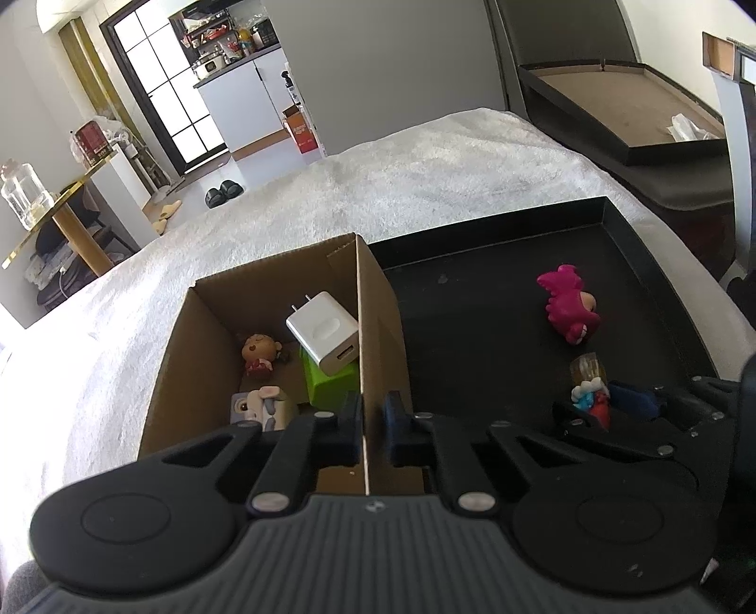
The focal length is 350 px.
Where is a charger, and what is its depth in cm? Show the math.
Position in the image: (322, 331)
Endpoints: (305, 303), (351, 362)
Size in the image = sqrt((351 - 305)**2 + (362 - 303)**2) = 75 px
Actual size ~ 5.0 cm
Depth = focal length * actual size / size in the image = 350 * 5.0 / 75 = 23.3 cm
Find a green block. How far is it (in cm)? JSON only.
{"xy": [331, 385], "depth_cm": 22.4}
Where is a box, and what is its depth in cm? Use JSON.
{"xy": [373, 340], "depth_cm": 18.9}
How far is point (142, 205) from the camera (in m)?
2.35
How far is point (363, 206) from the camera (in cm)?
47.7
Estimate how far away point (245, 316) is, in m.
0.29
